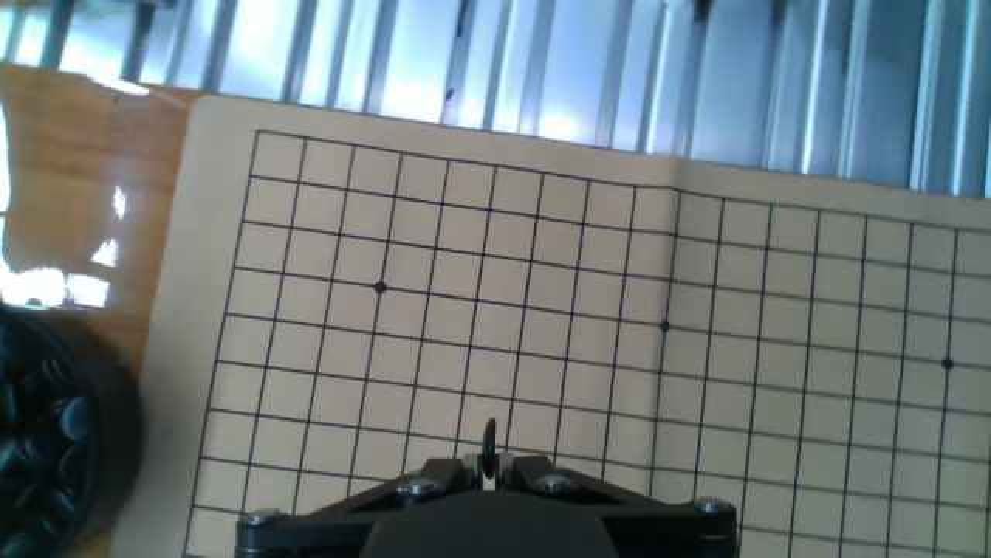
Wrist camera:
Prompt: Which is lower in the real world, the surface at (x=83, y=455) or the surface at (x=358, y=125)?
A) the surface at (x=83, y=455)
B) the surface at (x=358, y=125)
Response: B) the surface at (x=358, y=125)

